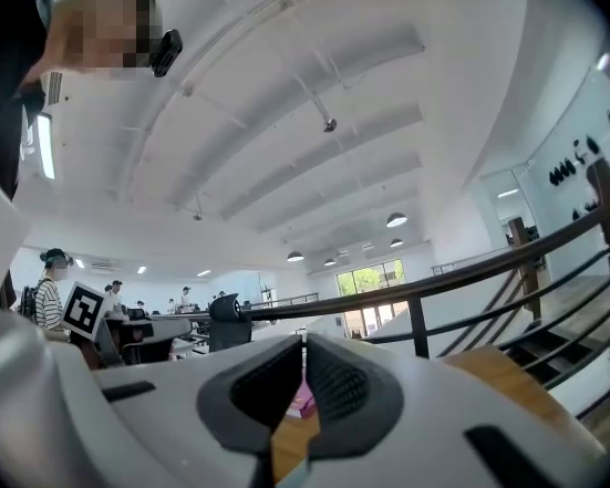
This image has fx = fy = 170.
### Not the pixel distance, the real one: how far is the spot at pixel (224, 307) from the spot at pixel (259, 189)? Tell me briefly.
That's roughly 3.58 m.

### The spot at pixel (415, 267) farther than the spot at pixel (358, 180) by? Tell me briefly.
It's 0.95 m deeper.

### Give the depth of the spot at pixel (259, 189) relative to the camera. Tell me briefly.
Roughly 4.00 m.

### If I'm looking through this camera, how far away is the spot at pixel (318, 261)? Tell me briefly.
It's about 6.12 m away.

### From the viewpoint of this shot, is the spot at pixel (286, 122) under 1 m away? Return a boolean.
false

### Depth-wise, which is further back, the spot at pixel (332, 155) or the spot at pixel (224, 307)? Tell me briefly.
The spot at pixel (332, 155) is further.

### Estimate the true distance between the spot at pixel (286, 122) and the spot at pixel (318, 261). Tell me briefly.
That's roughly 4.63 m.

